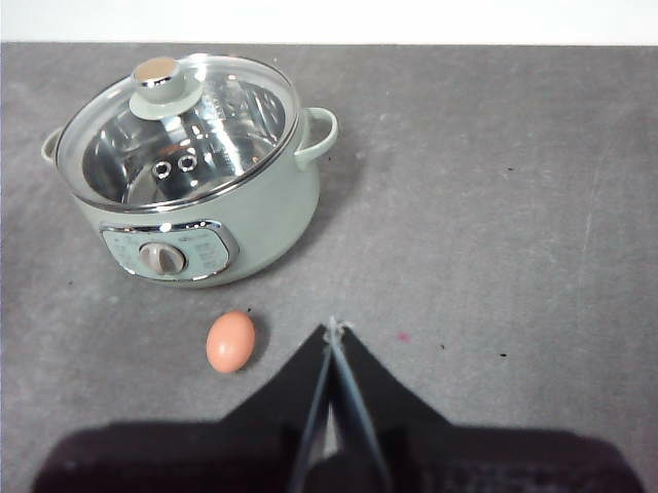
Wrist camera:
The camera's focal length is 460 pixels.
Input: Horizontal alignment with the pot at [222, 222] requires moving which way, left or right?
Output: left
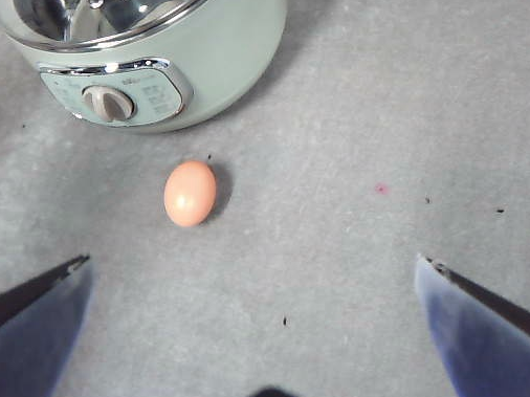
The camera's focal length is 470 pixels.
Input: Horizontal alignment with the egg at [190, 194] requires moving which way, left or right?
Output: left
